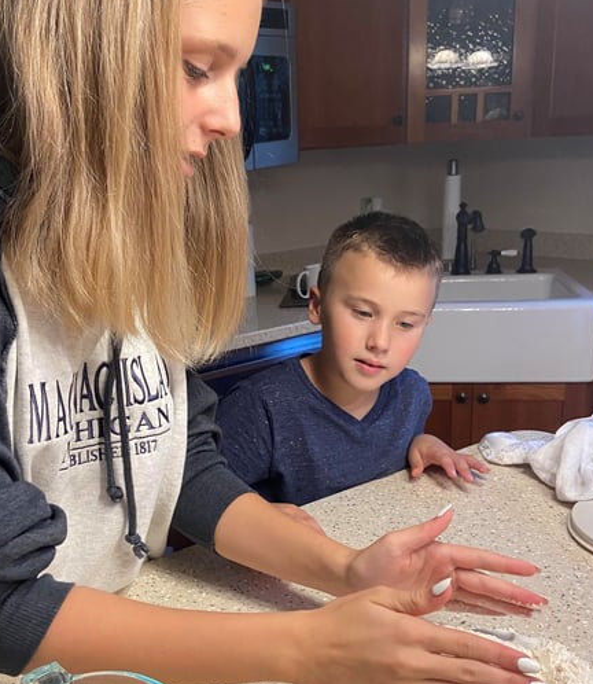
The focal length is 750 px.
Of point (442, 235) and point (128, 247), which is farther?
point (442, 235)

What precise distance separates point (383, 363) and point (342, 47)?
1.48 metres

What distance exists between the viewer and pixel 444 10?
7.72ft

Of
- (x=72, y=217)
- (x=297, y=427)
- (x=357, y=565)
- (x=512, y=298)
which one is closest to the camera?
(x=72, y=217)

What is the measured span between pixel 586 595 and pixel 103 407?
497 millimetres

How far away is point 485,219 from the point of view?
292 cm

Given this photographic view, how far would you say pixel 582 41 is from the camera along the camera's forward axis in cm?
224

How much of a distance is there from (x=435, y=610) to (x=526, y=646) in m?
0.09

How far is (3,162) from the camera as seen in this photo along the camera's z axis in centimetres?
58

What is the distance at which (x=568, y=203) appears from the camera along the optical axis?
2.75 metres

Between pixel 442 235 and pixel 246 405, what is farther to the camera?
pixel 442 235

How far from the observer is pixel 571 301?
210cm

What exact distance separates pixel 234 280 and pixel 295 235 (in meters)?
2.04

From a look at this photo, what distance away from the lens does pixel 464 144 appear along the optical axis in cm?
287

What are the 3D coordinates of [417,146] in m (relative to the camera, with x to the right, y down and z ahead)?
(0.46, -0.75, 2.92)

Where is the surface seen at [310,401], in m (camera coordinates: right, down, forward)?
(0.02, 0.10, 1.31)

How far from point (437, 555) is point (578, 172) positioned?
91.5 inches

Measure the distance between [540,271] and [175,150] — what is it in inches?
86.5

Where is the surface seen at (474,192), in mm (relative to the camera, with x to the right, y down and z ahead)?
(675, -567, 2916)

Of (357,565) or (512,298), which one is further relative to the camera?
(512,298)

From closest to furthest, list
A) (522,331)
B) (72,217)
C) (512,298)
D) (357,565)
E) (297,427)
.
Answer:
(72,217), (357,565), (297,427), (522,331), (512,298)

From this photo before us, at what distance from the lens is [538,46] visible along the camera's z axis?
2323 mm

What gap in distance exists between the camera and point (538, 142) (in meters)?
2.76
